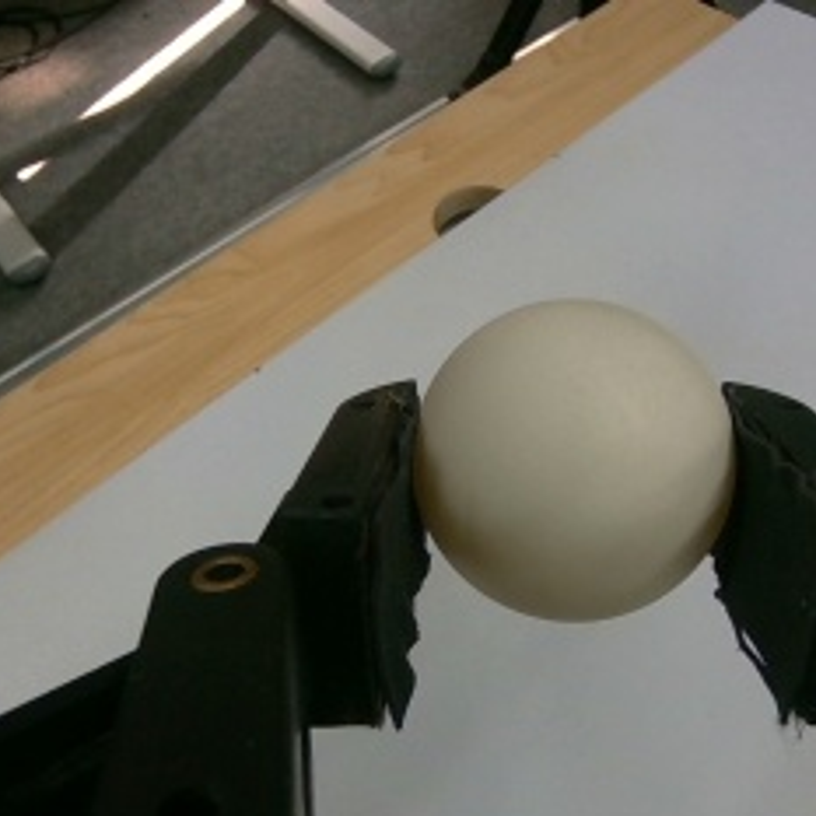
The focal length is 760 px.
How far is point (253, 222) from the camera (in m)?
1.309
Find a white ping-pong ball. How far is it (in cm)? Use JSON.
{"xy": [565, 481], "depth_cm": 8.4}
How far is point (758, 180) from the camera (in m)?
0.399
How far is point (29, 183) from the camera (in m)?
1.382
